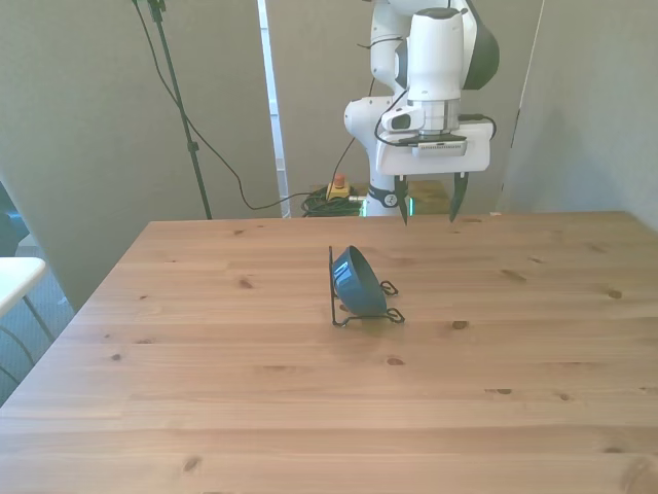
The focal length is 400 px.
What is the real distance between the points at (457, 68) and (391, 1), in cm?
30.6
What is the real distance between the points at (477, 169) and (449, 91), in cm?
14.7
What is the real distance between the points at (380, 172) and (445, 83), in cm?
17.3
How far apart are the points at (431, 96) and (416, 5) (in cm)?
29.5
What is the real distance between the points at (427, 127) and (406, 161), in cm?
7.0
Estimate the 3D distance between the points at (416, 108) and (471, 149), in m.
0.122
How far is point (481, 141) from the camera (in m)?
0.677
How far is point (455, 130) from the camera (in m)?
0.672
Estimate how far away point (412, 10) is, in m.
0.811
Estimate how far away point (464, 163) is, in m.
0.694
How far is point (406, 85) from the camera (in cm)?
69.1
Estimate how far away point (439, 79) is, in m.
0.618
